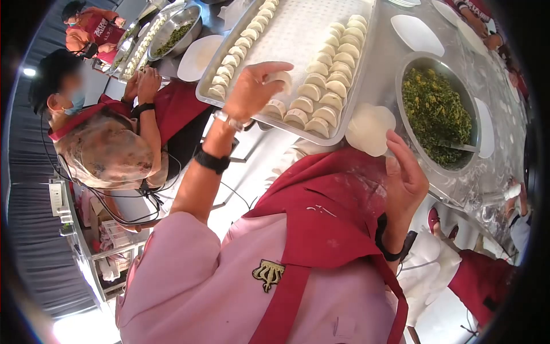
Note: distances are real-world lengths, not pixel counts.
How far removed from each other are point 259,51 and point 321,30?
19.8 centimetres

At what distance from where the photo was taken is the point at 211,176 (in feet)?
0.903

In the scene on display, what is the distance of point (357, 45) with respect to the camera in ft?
1.088

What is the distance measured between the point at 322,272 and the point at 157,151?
550mm

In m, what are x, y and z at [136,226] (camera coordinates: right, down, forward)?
(-0.472, 0.219, 0.461)

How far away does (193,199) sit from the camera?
0.877ft

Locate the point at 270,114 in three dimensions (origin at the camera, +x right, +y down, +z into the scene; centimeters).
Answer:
(0.2, -11.3, 38.6)

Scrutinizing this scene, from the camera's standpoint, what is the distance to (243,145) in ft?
3.568

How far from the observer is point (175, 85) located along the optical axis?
2.135ft

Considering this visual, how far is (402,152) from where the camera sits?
194 millimetres

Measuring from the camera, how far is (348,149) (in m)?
0.456

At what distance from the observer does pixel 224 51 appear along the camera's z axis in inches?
16.83

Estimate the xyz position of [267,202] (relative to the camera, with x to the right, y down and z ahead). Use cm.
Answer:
(-0.6, 8.3, 38.7)

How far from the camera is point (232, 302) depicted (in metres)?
0.124

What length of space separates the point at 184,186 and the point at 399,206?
13.01 inches

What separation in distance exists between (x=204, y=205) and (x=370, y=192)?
39.4 cm

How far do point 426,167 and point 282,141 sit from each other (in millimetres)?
706
